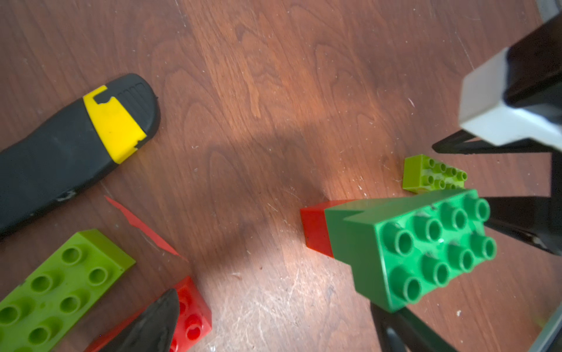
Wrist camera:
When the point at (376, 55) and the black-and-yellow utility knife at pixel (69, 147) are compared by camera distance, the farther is the point at (376, 55).
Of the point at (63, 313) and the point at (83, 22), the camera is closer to the point at (63, 313).
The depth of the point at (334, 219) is 12.2 cm.
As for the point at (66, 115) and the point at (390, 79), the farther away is the point at (390, 79).
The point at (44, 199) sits 10.7 cm from the camera.
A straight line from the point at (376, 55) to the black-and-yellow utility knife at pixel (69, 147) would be 27.1 cm long.
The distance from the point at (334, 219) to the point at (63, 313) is 15.1 cm.
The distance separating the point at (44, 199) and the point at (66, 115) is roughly 4.6 cm.
